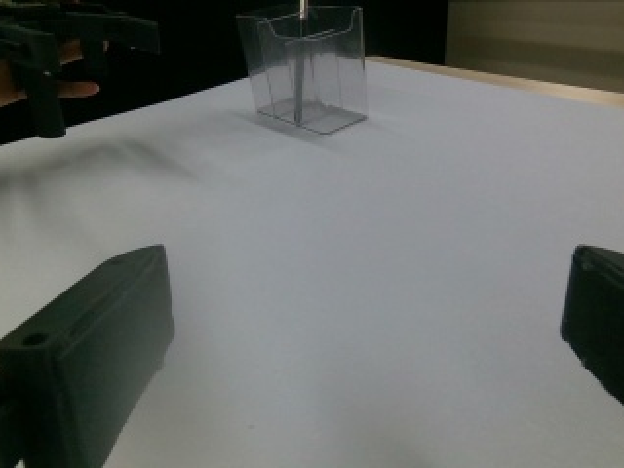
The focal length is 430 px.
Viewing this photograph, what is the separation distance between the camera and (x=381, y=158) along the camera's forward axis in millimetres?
343

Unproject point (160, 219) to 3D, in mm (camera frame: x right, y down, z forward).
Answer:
(-109, -11, 311)

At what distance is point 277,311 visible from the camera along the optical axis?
0.216 meters

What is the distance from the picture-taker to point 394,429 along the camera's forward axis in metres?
0.155

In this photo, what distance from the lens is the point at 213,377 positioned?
189mm

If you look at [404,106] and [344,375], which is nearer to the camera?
[344,375]

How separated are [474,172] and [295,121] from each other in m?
0.189

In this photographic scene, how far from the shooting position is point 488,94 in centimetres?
42.8

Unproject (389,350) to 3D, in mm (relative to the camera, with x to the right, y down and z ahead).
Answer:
(34, 51, 186)

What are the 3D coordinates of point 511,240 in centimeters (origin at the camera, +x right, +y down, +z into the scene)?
(11.3, 0.4, 23.4)

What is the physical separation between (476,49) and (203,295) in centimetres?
152.3

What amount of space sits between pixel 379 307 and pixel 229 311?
7.7 centimetres

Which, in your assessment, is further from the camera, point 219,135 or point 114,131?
point 114,131

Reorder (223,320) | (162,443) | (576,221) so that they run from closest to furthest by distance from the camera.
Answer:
1. (162,443)
2. (223,320)
3. (576,221)

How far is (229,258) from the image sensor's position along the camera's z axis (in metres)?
0.260

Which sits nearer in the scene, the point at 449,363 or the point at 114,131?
the point at 449,363

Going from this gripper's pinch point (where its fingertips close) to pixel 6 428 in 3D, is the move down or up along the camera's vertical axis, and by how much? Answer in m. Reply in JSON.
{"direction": "down", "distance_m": 0.018}

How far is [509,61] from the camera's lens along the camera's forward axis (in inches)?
54.85

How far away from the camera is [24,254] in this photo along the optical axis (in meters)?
0.298

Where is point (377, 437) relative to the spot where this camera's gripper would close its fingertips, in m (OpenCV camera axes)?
(0.011, 0.068, 0.042)

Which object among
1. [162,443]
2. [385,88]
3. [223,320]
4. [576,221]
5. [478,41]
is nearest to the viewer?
[162,443]

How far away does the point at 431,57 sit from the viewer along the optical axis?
4.344 feet

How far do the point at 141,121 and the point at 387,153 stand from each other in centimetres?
31.9

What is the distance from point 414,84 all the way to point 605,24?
1093mm

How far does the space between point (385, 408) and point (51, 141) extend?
50.3cm

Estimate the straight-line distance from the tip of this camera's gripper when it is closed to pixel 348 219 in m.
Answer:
0.165

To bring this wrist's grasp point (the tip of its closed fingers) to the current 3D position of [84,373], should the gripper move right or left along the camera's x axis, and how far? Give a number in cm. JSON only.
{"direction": "left", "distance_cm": 4.5}
